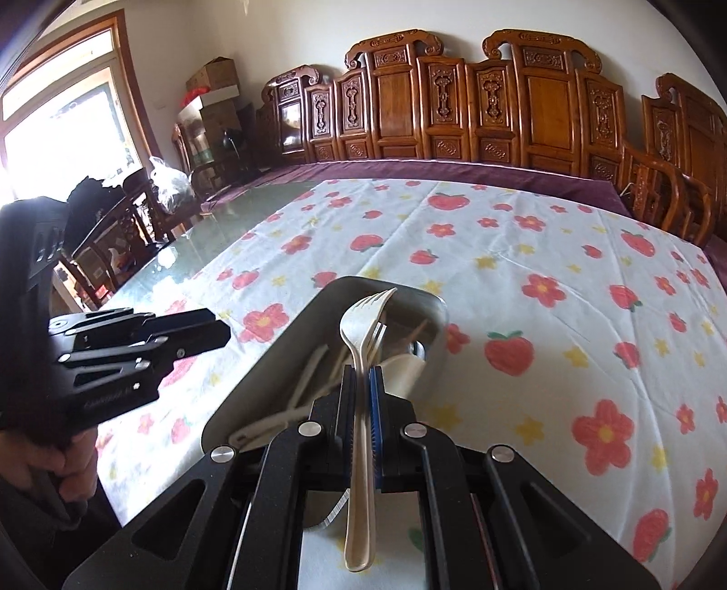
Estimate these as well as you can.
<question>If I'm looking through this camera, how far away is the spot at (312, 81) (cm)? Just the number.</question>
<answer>118.5</answer>
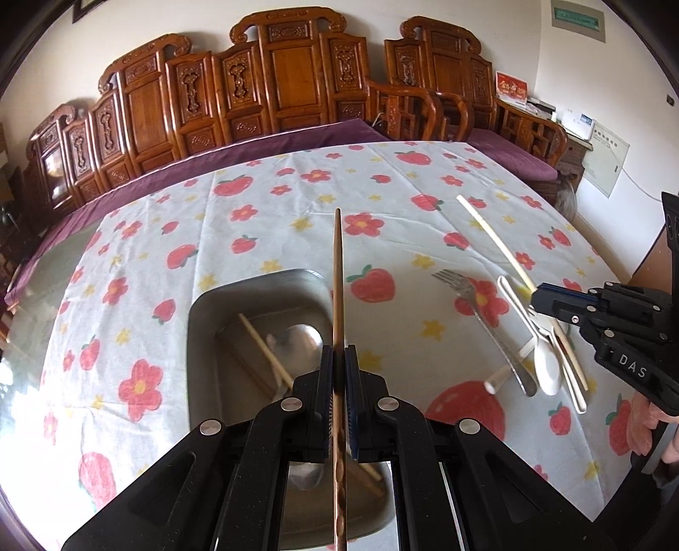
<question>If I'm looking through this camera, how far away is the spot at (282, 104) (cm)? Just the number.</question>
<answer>92.4</answer>
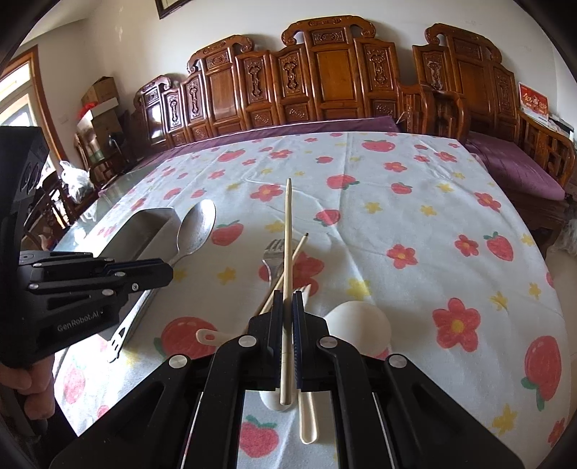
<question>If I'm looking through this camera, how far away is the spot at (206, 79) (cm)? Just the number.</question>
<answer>110.5</answer>
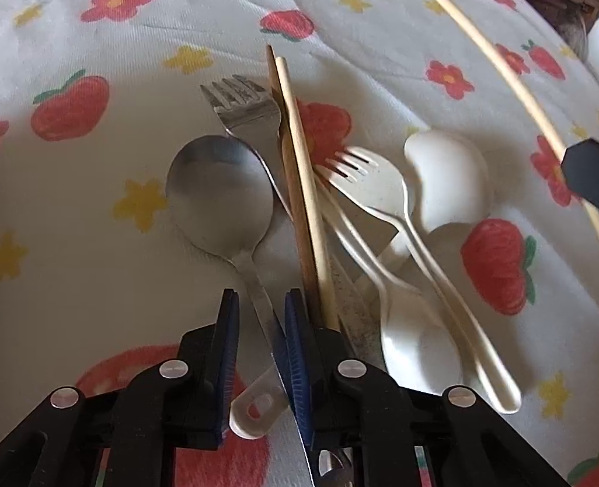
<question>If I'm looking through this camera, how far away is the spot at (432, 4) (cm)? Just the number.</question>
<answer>24.1</answer>
